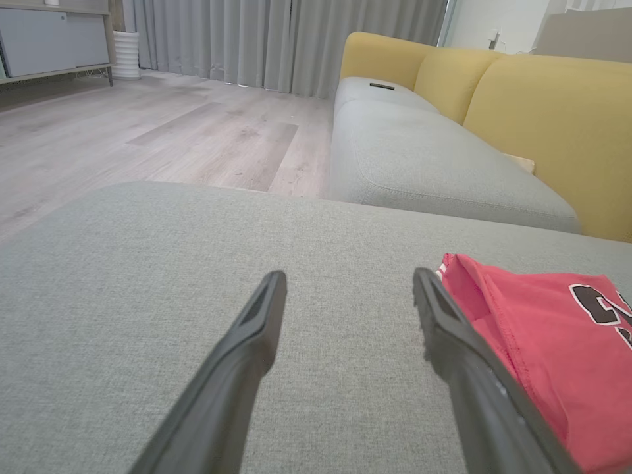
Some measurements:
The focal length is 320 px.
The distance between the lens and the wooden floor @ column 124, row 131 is 1.76 m.
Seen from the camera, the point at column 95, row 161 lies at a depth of 1.38 m.
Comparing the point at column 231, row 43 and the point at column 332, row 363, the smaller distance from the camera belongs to the point at column 332, row 363.
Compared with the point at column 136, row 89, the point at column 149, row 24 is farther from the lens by 0.71 m.
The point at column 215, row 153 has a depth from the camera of 1.66 m.
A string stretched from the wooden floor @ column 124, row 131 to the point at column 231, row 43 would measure 2.20 m.
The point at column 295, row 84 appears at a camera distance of 3.58 m.
